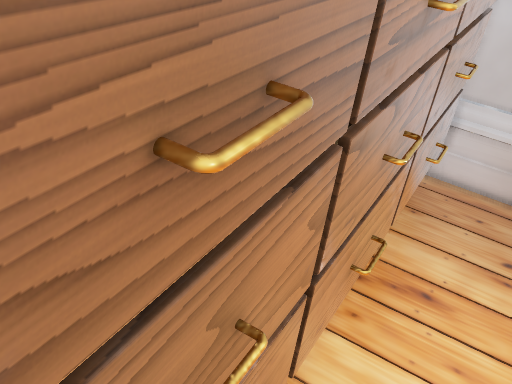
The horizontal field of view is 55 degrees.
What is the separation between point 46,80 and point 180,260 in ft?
0.530

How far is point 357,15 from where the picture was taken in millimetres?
420

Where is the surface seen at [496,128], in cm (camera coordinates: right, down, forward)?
(73.4, -19.4, 149.3)

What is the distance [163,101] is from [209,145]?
0.189ft

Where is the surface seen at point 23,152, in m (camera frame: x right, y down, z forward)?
(-0.083, -0.014, 0.174)

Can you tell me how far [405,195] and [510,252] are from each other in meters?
0.406

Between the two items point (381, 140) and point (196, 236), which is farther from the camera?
point (381, 140)

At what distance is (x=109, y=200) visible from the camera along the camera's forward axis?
225mm

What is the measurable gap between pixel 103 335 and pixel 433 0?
1.899 feet

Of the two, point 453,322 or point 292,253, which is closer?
point 292,253

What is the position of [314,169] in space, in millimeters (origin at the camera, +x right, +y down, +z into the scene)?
(59, -23, 490)

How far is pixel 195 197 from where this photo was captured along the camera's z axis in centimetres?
29.4

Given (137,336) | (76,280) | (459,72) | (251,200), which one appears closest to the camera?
(76,280)

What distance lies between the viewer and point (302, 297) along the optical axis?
0.661m

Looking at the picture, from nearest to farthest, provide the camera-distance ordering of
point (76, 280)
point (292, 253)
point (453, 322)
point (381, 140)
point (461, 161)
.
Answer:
point (76, 280), point (292, 253), point (381, 140), point (453, 322), point (461, 161)

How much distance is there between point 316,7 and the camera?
341mm

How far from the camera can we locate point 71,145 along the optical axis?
7.57 inches

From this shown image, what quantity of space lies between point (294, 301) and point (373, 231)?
0.401 meters

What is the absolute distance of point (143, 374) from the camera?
323 millimetres

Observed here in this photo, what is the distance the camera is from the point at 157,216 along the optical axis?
10.45 inches

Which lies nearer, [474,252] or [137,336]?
[137,336]

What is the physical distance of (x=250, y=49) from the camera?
11.20 inches

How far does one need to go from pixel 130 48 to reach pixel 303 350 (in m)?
0.682
